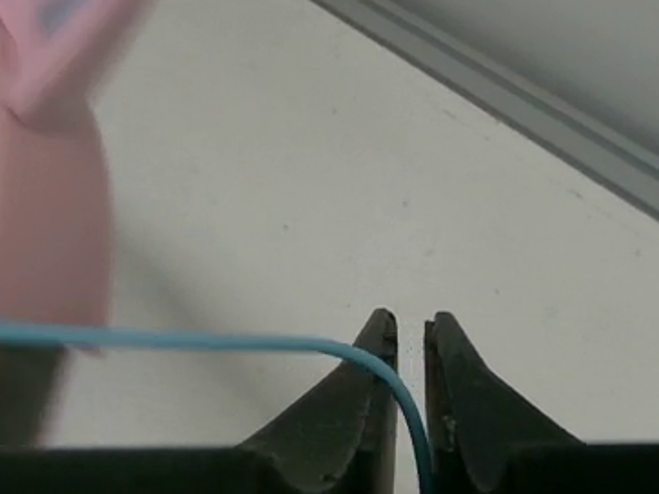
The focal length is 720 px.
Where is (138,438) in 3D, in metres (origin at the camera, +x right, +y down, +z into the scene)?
(-0.105, 0.106, 0.417)

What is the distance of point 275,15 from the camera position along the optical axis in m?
0.614

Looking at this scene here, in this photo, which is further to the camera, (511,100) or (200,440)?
(511,100)

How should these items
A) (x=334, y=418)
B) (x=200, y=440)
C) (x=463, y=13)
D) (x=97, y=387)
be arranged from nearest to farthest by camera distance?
1. (x=334, y=418)
2. (x=200, y=440)
3. (x=97, y=387)
4. (x=463, y=13)

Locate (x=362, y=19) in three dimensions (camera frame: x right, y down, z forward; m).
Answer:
(0.028, -0.196, 0.608)

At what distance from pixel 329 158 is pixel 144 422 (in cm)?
21.0

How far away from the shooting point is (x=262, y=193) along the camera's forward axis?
503mm

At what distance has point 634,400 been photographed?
0.369 metres

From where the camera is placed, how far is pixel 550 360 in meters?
0.391

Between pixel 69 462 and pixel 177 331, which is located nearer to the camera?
pixel 69 462

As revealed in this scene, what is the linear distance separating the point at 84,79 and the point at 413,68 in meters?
0.459

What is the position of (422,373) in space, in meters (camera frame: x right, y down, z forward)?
(0.053, 0.071, 0.403)

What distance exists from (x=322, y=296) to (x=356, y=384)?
13.43 inches

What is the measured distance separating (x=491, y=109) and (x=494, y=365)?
0.215 meters

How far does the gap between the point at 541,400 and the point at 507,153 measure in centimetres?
18.0

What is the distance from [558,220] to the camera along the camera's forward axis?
44.3cm

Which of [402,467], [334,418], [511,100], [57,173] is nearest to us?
[334,418]

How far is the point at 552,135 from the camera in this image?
49.9 cm

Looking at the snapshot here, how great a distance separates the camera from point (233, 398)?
419 millimetres

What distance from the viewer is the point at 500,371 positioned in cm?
39.4

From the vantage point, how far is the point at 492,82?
544mm

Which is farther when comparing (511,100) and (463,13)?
(463,13)

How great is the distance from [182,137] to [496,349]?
0.288 m
